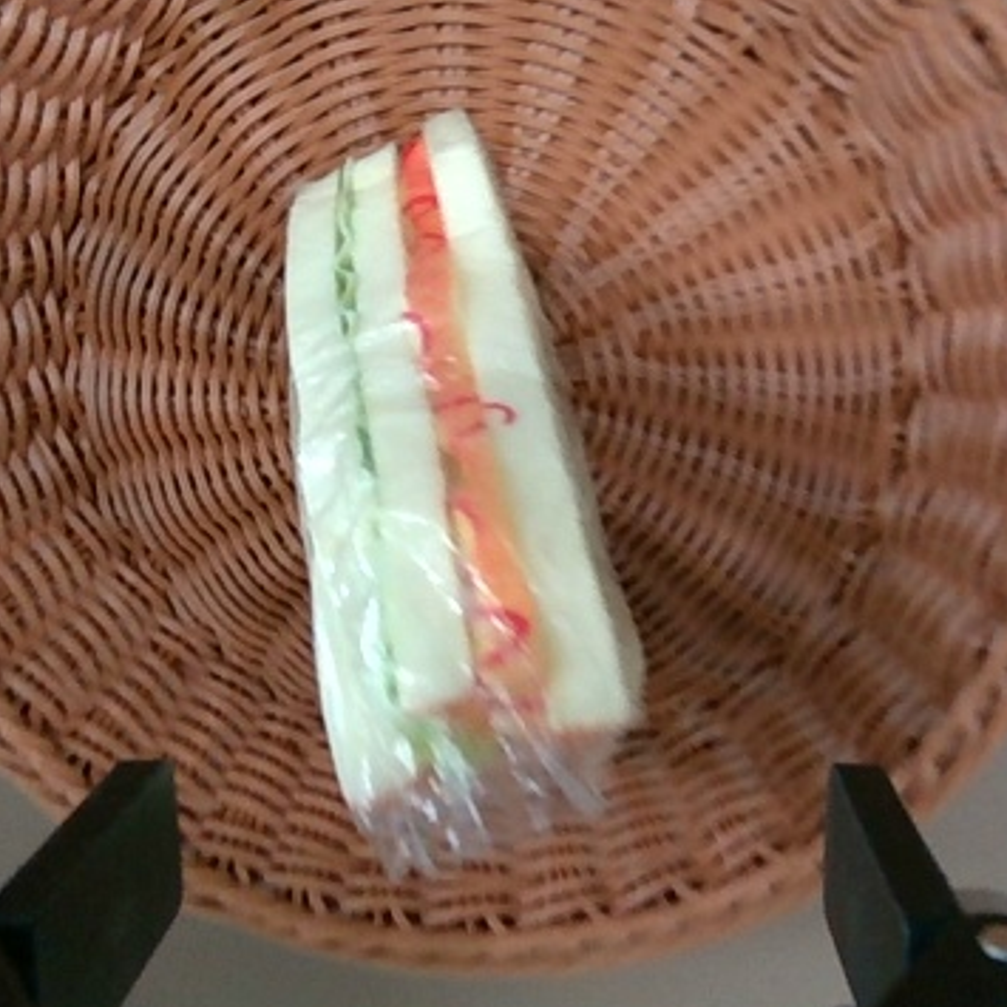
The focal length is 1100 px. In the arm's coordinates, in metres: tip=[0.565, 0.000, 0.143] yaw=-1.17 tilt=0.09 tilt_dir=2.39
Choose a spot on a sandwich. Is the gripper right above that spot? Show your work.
Sandwich: pixel (449, 500)
Spot straight below the gripper: (532, 705)
Offset right in the picture ≈ -0.016 m
Offset up in the picture ≈ 0.031 m
Picture right, in the arm's axes = (cos(yaw), sin(yaw)) = (cos(-1.17), sin(-1.17)) = (0.390, -0.921)
Picture up, in the arm's axes = (-sin(yaw), cos(yaw)) = (0.921, 0.390)
Move = offset right × picture right + offset up × picture up = -0.016 × (0.390, -0.921) + 0.031 × (0.921, 0.390) = (0.022, 0.027) m
New position = tip + move = (0.565, 0.000) + (0.022, 0.027) = (0.587, 0.027) m
Distance to move = √(0.022² + 0.027²) = 0.035 m
Lined up (within 0.02 m)? 0.035 ≥ 0.02, so no
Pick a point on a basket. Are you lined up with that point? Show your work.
Basket: pixel (869, 304)
Spot straight below the gripper: (532, 705)
Offset right in the picture ≈ 0.073 m
Offset up in the picture ≈ 0.058 m
Picture right, in the arm's axes = (cos(yaw), sin(yaw)) = (cos(-1.17), sin(-1.17)) = (0.390, -0.921)
Picture up, in the arm's axes = (-sin(yaw), cos(yaw)) = (0.921, 0.390)
Move = offset right × picture right + offset up × picture up = 0.073 × (0.390, -0.921) + 0.058 × (0.921, 0.390) = (0.082, -0.045) m
New position = tip + move = (0.565, 0.000) + (0.082, -0.045) = (0.647, -0.045) m
Distance to move = √(0.082² + (-0.045)²) = 0.094 m
Lined up (within 0.02 m)? 0.094 ≥ 0.02, so no
